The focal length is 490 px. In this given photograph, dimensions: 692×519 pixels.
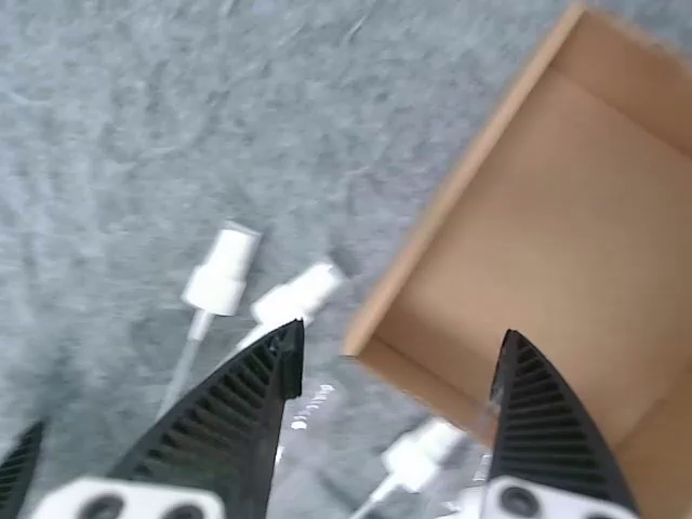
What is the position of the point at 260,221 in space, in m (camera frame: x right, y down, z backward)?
(-0.046, -0.019, -0.236)

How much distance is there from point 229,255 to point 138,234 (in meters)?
0.047

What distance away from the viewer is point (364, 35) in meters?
0.226

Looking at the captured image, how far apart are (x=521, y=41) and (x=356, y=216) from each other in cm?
11.0

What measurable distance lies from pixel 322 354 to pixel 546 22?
0.188m

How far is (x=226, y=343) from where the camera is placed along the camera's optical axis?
243 mm

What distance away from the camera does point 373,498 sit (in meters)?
0.250

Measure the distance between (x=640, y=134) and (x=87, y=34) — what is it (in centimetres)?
26.3

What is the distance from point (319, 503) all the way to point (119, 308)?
142mm

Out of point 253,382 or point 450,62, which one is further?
point 450,62

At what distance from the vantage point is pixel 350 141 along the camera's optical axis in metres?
0.230

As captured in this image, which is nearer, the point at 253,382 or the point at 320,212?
the point at 253,382

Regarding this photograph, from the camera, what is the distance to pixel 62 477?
0.254 metres

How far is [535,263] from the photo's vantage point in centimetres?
23.3

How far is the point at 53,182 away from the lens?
0.238m

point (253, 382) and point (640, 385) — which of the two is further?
point (640, 385)

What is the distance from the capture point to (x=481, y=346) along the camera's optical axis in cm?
24.0

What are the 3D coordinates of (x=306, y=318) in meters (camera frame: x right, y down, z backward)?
(-0.024, 0.029, -0.238)

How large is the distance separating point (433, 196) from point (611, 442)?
151 mm

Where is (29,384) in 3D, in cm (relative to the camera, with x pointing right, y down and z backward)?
(-16.7, 6.4, -25.0)

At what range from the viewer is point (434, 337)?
0.791ft
